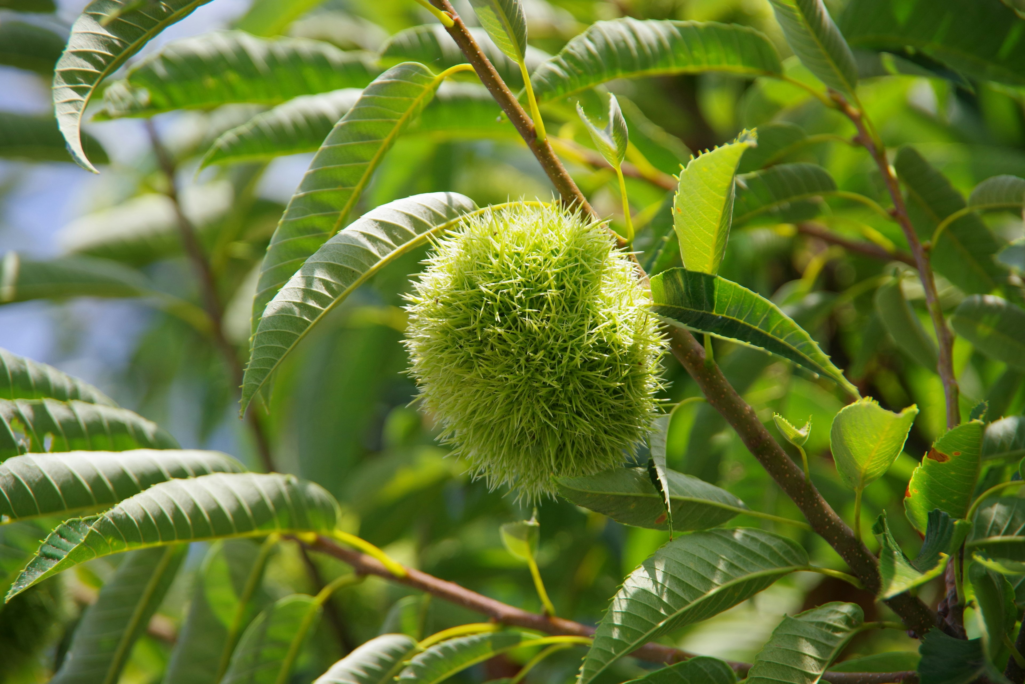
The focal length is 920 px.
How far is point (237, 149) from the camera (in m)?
0.313
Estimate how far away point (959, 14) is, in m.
0.308
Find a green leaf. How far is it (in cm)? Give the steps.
Location: (185, 519)
Opposite edges: (29, 562), (324, 491)
Size in the image = √((324 − 29)² + (562 − 491)²) = 303 px
True size ≈ 8.6 cm
Distance = focal length × true size ÷ size in the image = 920 × 8.6 ÷ 303 = 26.1 cm
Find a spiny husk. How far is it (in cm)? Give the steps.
Location: (533, 347)
Opposite edges: (496, 211), (570, 474)
Size in the image = √((570 − 496)² + (474 − 211)²) = 273 px
True size ≈ 7.0 cm
Distance = focal length × true size ÷ size in the image = 920 × 7.0 ÷ 273 = 23.6 cm
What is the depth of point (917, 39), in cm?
31.3
